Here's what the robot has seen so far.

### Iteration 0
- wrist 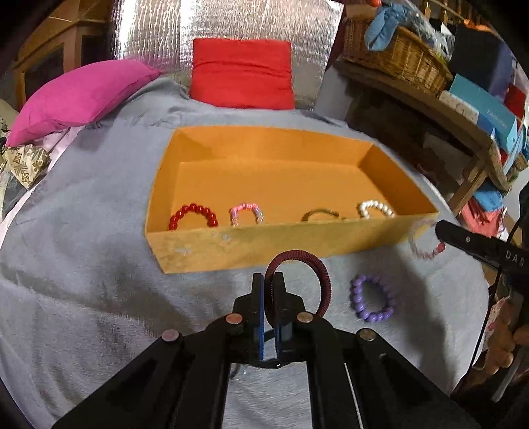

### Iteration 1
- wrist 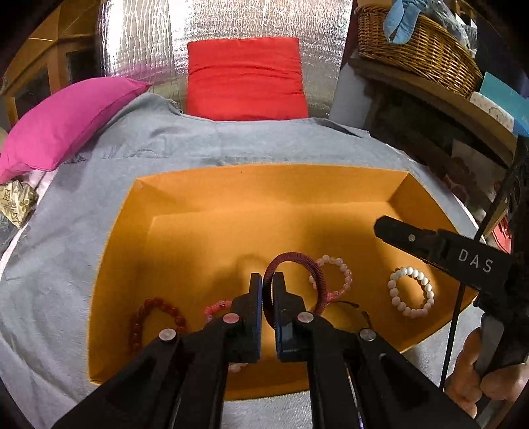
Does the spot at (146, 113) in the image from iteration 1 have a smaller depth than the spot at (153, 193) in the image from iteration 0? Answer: no
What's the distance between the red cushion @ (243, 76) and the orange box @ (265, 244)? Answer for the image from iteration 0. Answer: 710 mm
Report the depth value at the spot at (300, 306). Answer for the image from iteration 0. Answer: 86 mm
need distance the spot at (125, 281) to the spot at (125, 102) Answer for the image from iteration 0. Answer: 457 mm
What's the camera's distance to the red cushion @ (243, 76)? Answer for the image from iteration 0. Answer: 591 mm
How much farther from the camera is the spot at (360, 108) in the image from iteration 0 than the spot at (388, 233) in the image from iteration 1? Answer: 760 mm
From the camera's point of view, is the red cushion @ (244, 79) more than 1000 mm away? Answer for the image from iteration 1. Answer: no
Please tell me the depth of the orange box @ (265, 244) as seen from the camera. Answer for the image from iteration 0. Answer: 169 mm
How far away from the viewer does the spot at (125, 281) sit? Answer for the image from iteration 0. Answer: 160 mm
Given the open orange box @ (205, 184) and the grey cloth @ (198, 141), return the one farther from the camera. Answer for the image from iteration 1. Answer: the grey cloth
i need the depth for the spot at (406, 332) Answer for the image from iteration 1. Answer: 144 mm
